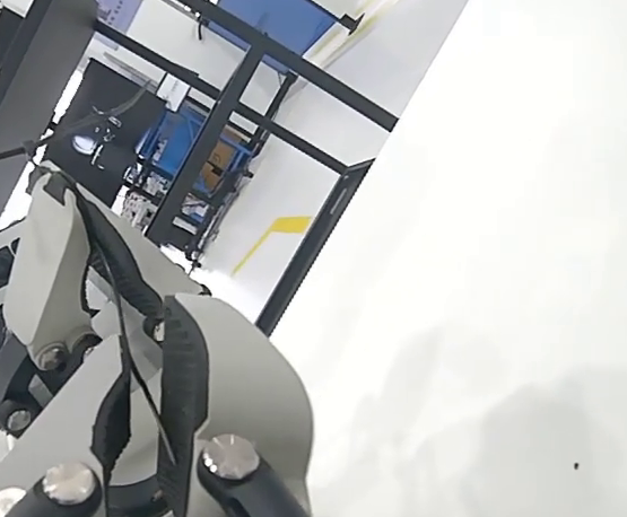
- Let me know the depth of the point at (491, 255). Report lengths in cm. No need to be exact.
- 34 cm
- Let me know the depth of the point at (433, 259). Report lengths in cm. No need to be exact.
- 39 cm
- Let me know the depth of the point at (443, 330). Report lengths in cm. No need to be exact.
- 33 cm
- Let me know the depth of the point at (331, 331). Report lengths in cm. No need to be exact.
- 45 cm
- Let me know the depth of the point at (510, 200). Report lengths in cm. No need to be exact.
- 35 cm
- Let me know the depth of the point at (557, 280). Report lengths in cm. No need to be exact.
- 28 cm
